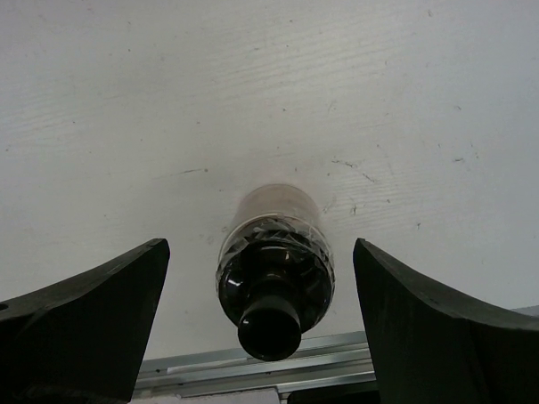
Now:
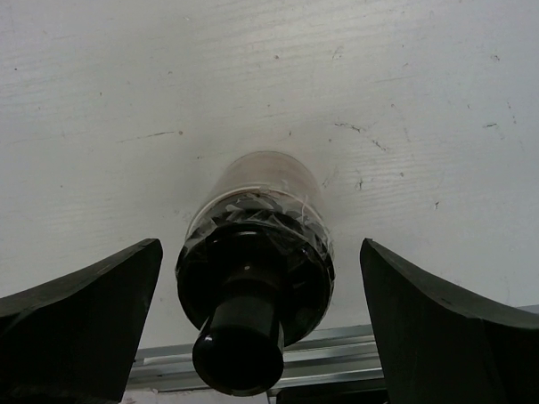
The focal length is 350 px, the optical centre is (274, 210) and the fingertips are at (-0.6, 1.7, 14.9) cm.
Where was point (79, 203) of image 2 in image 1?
[120, 229]
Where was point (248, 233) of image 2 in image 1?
[271, 247]
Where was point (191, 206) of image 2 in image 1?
[213, 230]
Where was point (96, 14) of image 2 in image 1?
[141, 79]
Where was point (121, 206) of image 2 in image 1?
[155, 232]
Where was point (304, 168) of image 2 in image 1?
[308, 197]
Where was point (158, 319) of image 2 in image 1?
[182, 331]
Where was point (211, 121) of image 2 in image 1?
[231, 160]
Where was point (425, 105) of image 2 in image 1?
[404, 145]
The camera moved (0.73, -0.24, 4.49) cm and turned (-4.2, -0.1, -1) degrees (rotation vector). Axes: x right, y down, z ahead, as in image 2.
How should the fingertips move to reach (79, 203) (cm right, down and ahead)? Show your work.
Match in image 1: (120, 229)
Lens distortion: small
Without the rotation = (120, 229) rotated by (4.2, 0.1, 1) degrees = (121, 201)
Parallax in x = 121 - 79 = 42 px
Pixels from centre = 121 - 274 = -153 px
Depth = (focal length * move right - pixels from centre * move ahead) / parallax = (350 * 0.73 - (-153) * 4.49) / 42 = (255.5 - (-686.97)) / 42 = 942.47 / 42 = 22.4 cm
Right of the camera ≈ -12.6 cm
Down from the camera ≈ -0.5 cm
Offset = (right, down, depth) - fingertips = (-12.6, -0.5, 22.4) - (-0.6, 1.7, 14.9) = (-12.0, -2.2, 7.5) cm
Between the fingers? no
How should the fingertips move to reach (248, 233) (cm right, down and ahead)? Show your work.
Match in image 1: (271, 247)
Lens distortion: small
Without the rotation = (271, 247) rotated by (4.2, 0.1, 1) degrees = (271, 221)
Parallax in x = 271 - 248 = 23 px
Pixels from centre = 271 - 274 = -3 px
Depth = (focal length * move right - pixels from centre * move ahead) / parallax = (350 * 0.73 - (-3) * 4.49) / 23 = (255.5 - (-13.47)) / 23 = 268.97 / 23 = 11.7 cm
Right of the camera = (x - centre x) * depth / focal length = (248 - 274) * 11.7 / 350 = -0.9 cm
Down from the camera = (y - centre y) * depth / focal length = (233 - 210) * 11.7 / 350 = 0.8 cm
Offset = (right, down, depth) - fingertips = (-0.9, 0.8, 11.7) - (-0.6, 1.7, 14.9) = (-0.3, -0.9, -3.2) cm
Between the fingers? no
